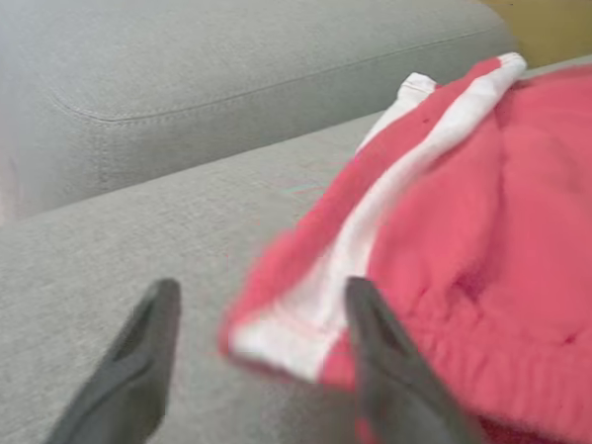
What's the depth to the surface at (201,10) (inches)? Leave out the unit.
19.1
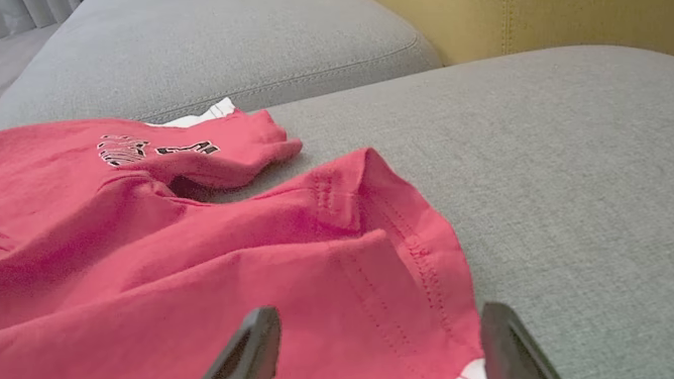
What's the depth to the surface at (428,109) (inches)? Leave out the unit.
12.7
